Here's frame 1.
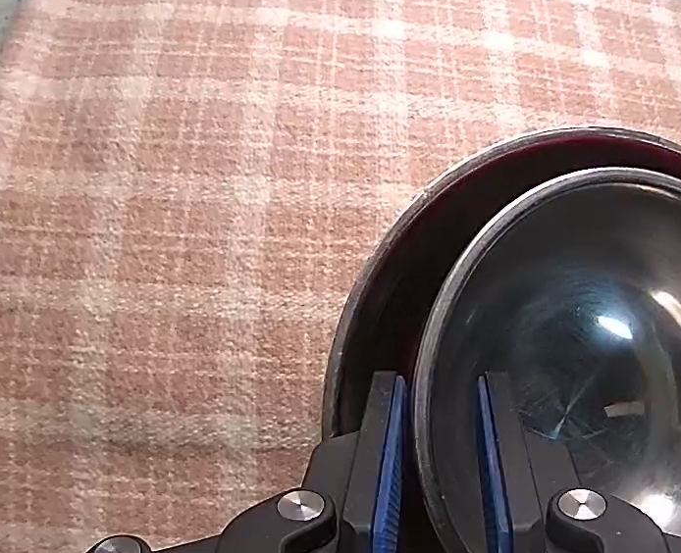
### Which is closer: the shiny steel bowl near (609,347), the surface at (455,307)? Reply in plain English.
The surface at (455,307) is closer.

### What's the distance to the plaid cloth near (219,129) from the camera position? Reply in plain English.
Somewhere near 20.6 cm.

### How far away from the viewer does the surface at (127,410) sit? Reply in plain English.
Approximately 17.4 cm.

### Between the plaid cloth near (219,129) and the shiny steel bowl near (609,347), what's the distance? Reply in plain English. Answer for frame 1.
roughly 14.7 cm

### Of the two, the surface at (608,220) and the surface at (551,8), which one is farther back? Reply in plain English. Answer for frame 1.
That would be the surface at (551,8).

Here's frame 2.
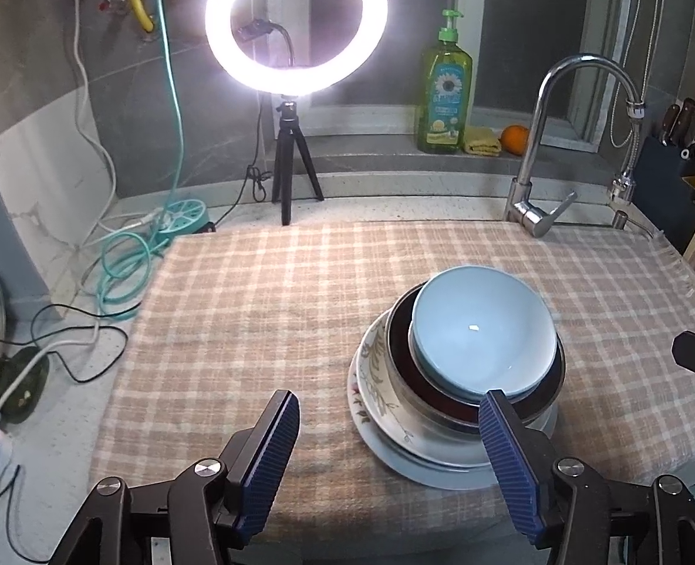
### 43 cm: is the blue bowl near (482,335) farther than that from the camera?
no

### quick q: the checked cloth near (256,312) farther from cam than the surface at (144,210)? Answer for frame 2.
no

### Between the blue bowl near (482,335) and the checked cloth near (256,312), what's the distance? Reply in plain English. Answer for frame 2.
Best guess: 26.9 cm.

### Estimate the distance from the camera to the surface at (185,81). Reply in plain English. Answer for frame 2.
53.2 cm from the camera.

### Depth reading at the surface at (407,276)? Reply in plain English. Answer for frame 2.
46.3 cm or so.

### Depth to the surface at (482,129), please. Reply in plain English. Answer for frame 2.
It's 68.4 cm away.

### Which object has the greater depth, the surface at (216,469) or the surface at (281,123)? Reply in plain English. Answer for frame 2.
The surface at (281,123), by depth.

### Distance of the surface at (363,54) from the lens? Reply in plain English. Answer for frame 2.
I'd say 46.9 cm.

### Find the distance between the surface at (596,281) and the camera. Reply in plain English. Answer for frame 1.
14.5 cm or so.

